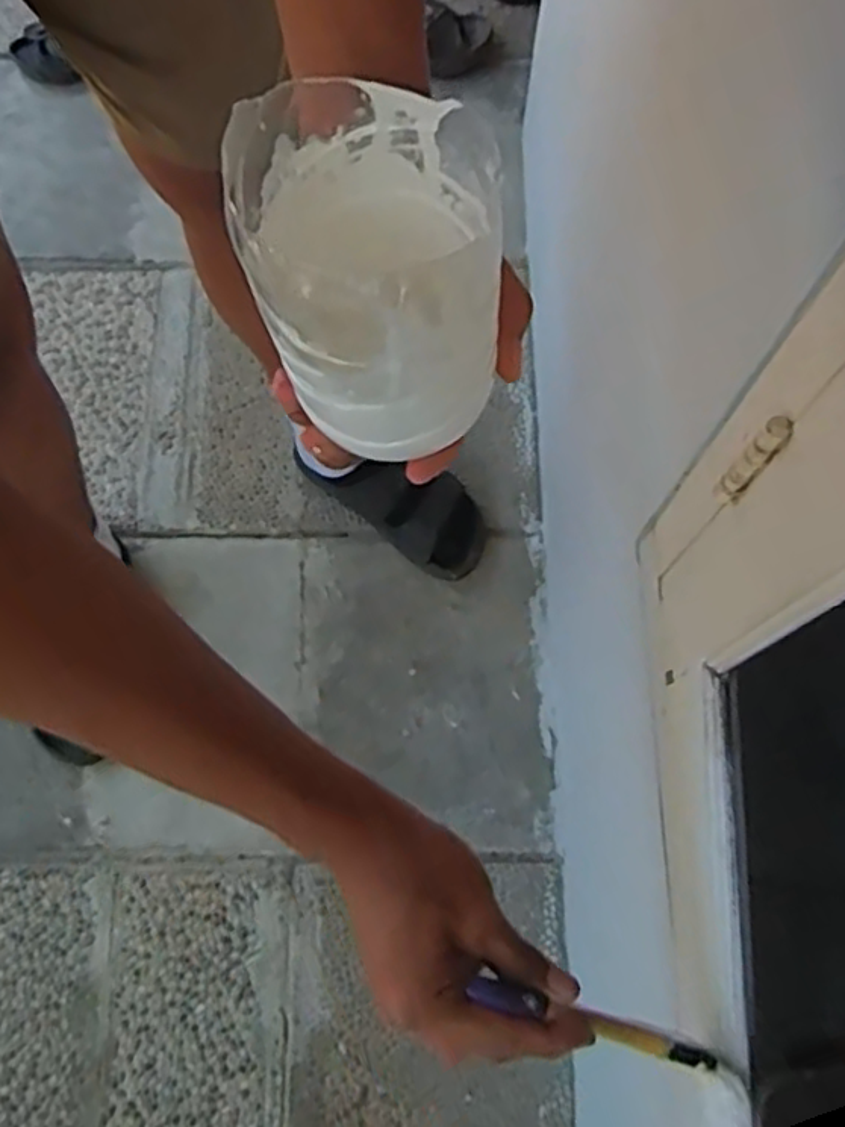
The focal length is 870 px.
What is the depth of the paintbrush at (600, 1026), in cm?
42.4
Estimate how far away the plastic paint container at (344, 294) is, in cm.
31.6
